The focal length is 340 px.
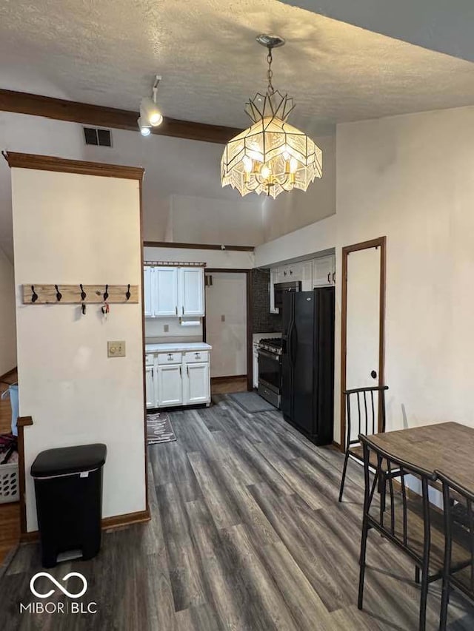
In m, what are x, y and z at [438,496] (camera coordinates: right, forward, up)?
(1.44, 2.42, -1.30)

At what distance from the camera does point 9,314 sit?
7.12 metres

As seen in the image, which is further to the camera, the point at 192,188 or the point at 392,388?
the point at 192,188

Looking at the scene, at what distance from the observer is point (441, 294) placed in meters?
2.40

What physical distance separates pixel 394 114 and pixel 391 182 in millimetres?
514

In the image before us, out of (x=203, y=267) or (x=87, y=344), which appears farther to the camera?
(x=203, y=267)

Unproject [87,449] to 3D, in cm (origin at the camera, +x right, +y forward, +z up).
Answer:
(-98, 222, -88)

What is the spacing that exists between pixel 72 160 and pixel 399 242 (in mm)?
2504

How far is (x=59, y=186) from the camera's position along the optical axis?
7.27 ft

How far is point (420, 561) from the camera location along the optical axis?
146cm

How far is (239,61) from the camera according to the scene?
2096 mm

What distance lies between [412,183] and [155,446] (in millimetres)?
3496

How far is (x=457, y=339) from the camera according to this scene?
2.30 meters

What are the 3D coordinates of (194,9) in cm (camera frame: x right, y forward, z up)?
(-21, 164, 149)

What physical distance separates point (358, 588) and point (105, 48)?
3.41 meters

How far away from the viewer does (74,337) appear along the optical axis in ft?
7.52

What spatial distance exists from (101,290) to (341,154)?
2714 mm

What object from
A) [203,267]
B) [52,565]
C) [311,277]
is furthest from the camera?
[203,267]

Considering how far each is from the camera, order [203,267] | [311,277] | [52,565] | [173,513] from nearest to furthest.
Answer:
[52,565], [173,513], [311,277], [203,267]

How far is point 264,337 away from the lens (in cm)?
595

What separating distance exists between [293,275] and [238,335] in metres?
1.75

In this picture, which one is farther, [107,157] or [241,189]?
[107,157]

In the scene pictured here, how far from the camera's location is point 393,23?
3.77ft
